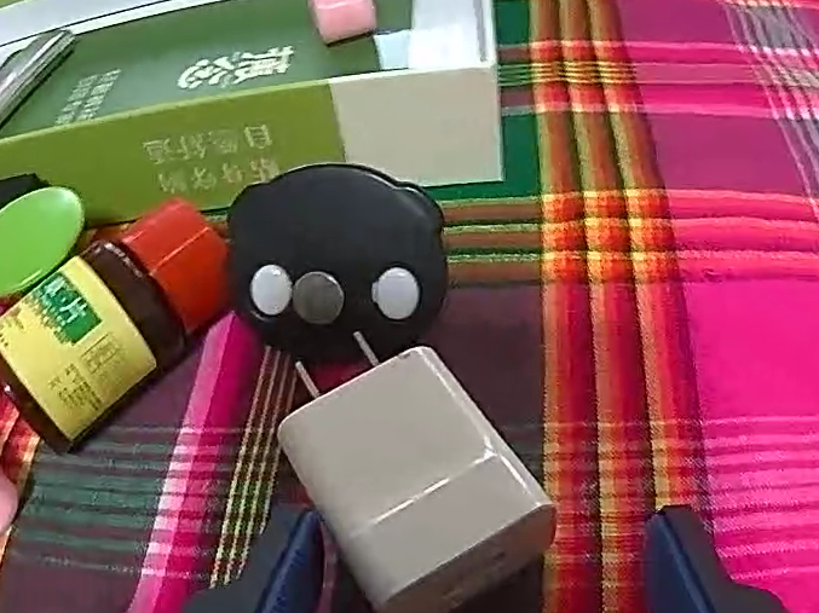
Sorting by position in the frame with the lowest in the image listed first, which of the white wall charger or the black round plug comes first?
Answer: the white wall charger
In the camera view, does sliding the white wall charger toward the brown bottle at 102,324 mean moving it right or left?
Answer: left
To help someone find the brown bottle at 102,324, should I tell them to look right of the white wall charger in the image?
Answer: no
If this photo were flipped upside down, would the white wall charger appear above the brown bottle at 102,324?
Answer: yes
